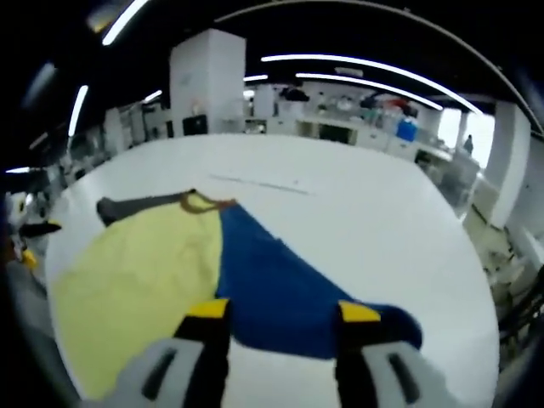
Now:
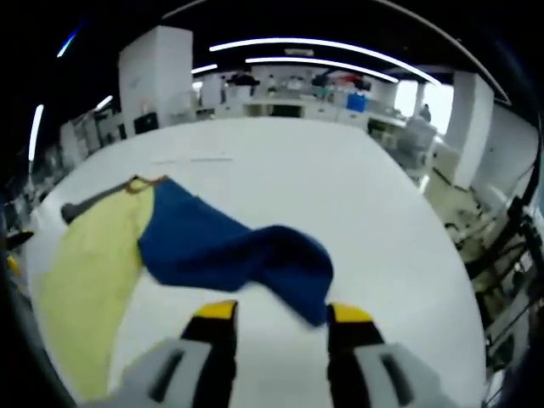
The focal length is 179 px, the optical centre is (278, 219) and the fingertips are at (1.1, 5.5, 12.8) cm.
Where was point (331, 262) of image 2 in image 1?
[421, 333]
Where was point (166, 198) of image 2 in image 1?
[237, 231]
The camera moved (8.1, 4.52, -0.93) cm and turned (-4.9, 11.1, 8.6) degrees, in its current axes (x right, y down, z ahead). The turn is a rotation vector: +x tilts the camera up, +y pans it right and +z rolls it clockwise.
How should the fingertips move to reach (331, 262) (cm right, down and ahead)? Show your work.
Match in image 1: (421, 333)
Lens distortion: too large to triangulate
Depth by eye ≈ 14.6 cm
Right of the camera ≈ 4.5 cm
Down from the camera ≈ 3.6 cm
From the fingertips = (right, down, depth) - fingertips = (4.5, 3.6, 14.6) - (1.1, 5.5, 12.8) = (3.4, -1.9, 1.8) cm
Between the fingers? no
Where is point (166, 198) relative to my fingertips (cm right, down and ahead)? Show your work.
Match in image 1: (237, 231)
Lens distortion: too large to triangulate
Depth by eye ≈ 26.2 cm
Right of the camera ≈ -19.4 cm
Down from the camera ≈ -3.7 cm
From the fingertips = (right, down, depth) - fingertips = (-19.4, -3.7, 26.2) - (1.1, 5.5, 12.8) = (-20.5, -9.2, 13.4) cm
Between the fingers? no
